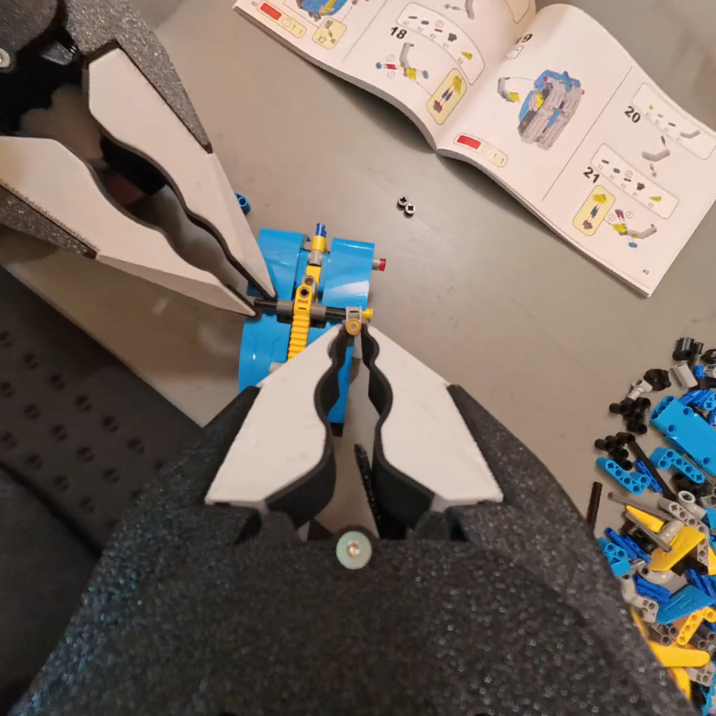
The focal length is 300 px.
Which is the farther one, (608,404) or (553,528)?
(608,404)

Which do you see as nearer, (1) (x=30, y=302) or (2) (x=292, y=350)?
(2) (x=292, y=350)

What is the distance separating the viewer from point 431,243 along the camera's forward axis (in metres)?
0.218

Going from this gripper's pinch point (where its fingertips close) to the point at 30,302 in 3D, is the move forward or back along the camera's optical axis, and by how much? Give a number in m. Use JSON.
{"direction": "forward", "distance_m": 0.048}

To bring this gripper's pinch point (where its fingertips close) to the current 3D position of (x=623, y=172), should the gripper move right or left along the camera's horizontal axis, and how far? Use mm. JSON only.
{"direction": "right", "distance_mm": 192}

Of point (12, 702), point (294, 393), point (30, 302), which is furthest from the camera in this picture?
point (30, 302)

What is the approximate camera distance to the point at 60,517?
0.614 feet

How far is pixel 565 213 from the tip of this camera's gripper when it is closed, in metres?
0.183

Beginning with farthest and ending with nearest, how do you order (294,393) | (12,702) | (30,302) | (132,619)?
(30,302)
(12,702)
(294,393)
(132,619)

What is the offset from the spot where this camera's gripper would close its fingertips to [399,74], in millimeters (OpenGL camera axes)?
(29, 177, -51)

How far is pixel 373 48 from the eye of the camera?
20.8 cm

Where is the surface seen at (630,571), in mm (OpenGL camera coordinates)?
(187, -147, -206)

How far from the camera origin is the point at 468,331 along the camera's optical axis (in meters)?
0.216

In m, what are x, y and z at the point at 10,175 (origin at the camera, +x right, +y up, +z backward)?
(-0.121, 0.064, -0.105)

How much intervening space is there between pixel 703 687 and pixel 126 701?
1.175 feet

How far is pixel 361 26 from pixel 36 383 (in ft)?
1.066

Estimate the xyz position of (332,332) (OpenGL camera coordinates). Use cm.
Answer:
(-1.1, 1.1, -12.4)

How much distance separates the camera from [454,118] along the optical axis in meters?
0.214

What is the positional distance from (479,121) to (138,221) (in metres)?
0.224

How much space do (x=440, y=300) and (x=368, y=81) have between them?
15.6cm

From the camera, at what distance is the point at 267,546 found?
5.2 centimetres

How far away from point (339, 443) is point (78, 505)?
0.166 m

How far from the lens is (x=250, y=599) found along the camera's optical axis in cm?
4.6

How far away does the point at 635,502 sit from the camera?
0.212 metres

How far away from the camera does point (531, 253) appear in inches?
8.58

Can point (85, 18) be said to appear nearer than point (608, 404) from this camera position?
Yes

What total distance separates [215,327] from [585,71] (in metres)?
0.313
